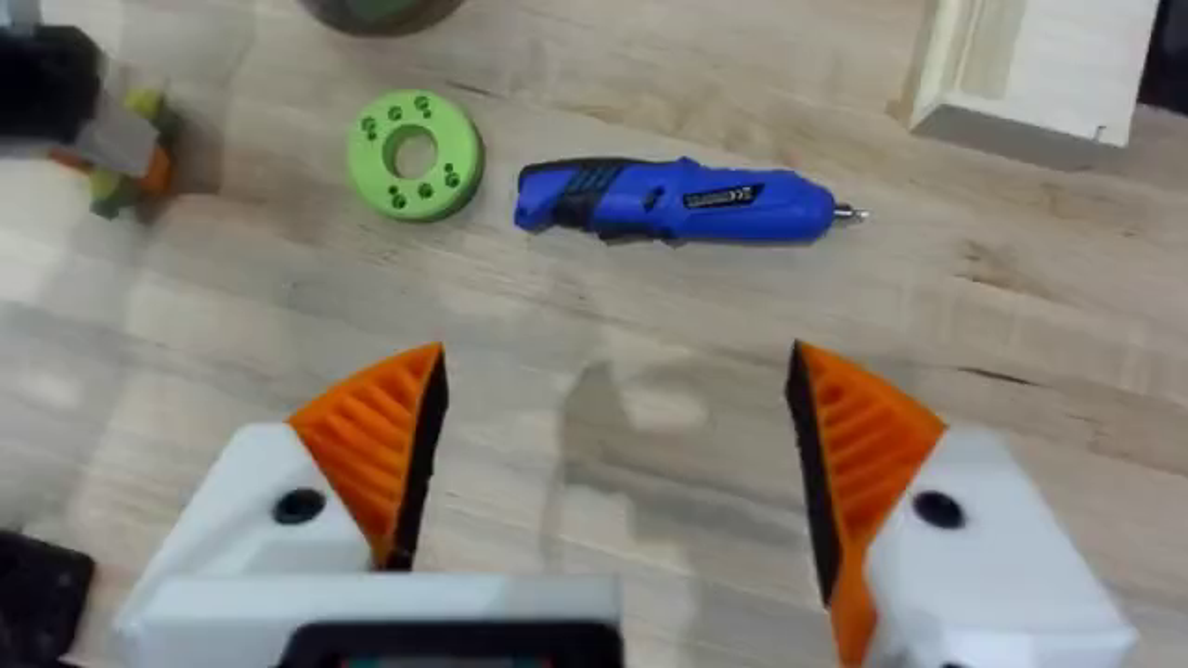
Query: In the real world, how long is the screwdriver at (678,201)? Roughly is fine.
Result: 203 mm
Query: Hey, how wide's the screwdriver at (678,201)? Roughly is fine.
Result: 52 mm
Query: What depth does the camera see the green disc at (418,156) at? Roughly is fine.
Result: 472 mm
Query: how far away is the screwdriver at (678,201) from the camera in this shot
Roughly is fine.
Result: 423 mm
